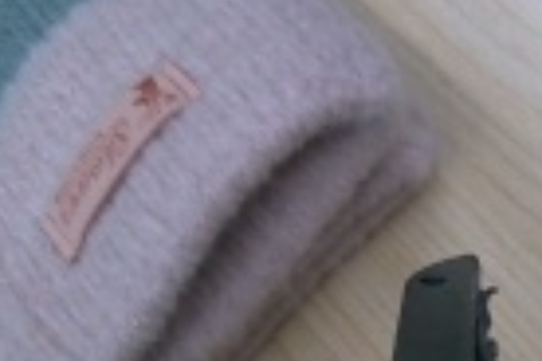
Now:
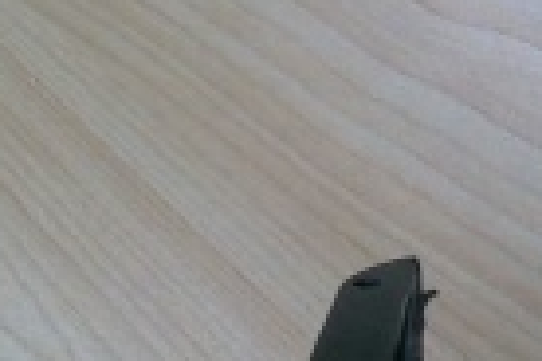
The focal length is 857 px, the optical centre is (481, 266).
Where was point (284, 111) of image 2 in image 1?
[429, 28]
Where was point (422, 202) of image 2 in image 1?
out of view
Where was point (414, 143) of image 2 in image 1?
out of view
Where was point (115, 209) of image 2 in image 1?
hidden
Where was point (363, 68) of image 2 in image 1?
out of view
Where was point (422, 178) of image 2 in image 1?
out of view
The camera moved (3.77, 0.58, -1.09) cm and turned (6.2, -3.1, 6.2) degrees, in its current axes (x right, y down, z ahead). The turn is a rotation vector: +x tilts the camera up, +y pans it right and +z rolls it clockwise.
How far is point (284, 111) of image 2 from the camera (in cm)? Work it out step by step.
Same point in image 1: (429, 28)
Lens distortion: small
Corrected for the turn = (429, 28) rotated by (-6.2, 3.1, -6.2) degrees = (456, 130)
Shift in x = 456 - 284 = 172 px
Pixels from centre = 456 - 481 = -25 px
Depth = (focal length × move right - pixels from centre × move ahead) / shift = (857 × 3.77 - (-25) × (-1.09)) / 172 = (3230.89 - 27.25) / 172 = 3203.64 / 172 = 18.6 cm
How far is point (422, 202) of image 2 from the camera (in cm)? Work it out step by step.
Same point in image 1: out of view, so can't triangulate
Depth by eye ≈ 17.5 cm
